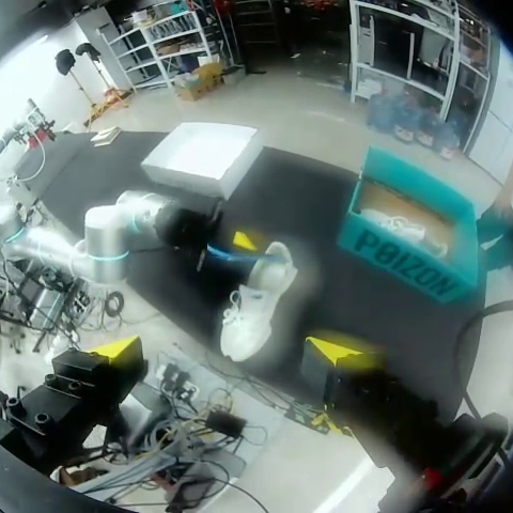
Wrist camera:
How long is the shoe @ (246, 331) at its longest point?
=> Approx. 11.1 in.
Tell me the distance from the viewpoint to the teal shoebox @ (393, 187).
=> Approx. 22.2 in.
Tell me the distance from the viewpoint to the shoe @ (246, 331).
=> Approx. 18.6 in.
